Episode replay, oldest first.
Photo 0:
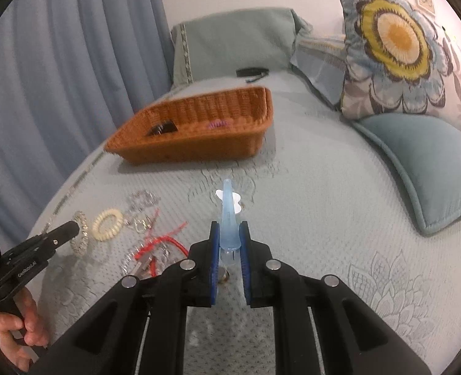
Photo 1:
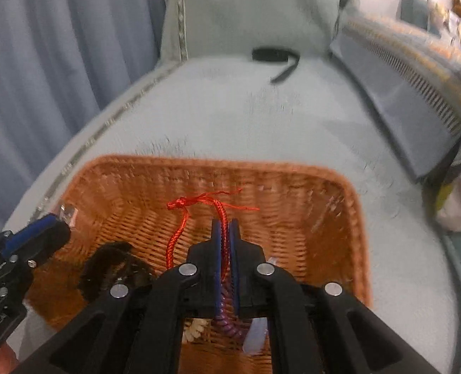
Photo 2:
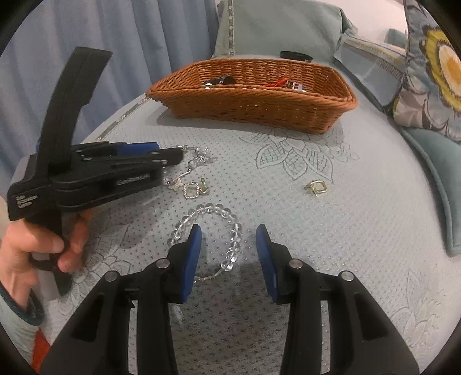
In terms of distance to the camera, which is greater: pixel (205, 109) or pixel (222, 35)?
pixel (222, 35)
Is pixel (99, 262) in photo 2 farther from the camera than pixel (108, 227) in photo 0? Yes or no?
no
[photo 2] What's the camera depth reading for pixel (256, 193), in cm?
15.3 cm
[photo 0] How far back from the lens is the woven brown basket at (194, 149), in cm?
25.7 cm
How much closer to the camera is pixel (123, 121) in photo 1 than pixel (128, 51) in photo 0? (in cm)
21.0 cm
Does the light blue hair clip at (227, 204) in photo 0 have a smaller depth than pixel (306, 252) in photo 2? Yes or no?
no
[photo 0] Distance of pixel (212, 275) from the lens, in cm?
7.4 cm
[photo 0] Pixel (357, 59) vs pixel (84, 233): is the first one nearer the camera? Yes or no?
no
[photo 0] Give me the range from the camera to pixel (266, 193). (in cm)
21.9 cm
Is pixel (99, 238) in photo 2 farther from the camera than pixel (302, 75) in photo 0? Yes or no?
no
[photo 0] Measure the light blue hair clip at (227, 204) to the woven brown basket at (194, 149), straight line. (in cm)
14.1 cm
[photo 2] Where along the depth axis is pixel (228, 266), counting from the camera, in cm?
11.5 cm
